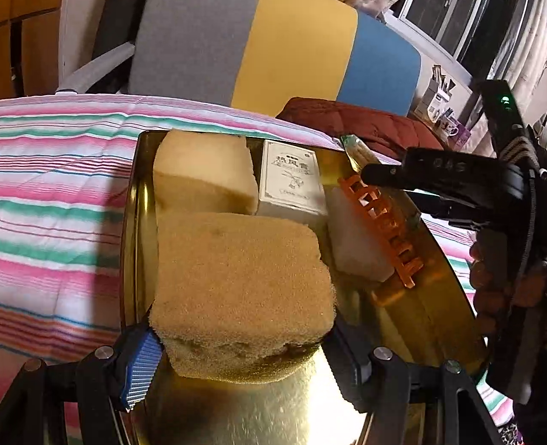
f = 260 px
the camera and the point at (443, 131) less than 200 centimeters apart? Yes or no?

Yes.

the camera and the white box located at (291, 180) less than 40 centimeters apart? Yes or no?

Yes.

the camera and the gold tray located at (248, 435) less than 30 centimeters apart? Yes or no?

Yes.

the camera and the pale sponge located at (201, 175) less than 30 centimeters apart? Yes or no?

Yes.

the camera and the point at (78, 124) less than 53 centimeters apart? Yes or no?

Yes.

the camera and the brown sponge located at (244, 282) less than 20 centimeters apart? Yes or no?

Yes.

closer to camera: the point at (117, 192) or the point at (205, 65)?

It's the point at (117, 192).

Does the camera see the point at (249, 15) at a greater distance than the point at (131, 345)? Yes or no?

Yes.

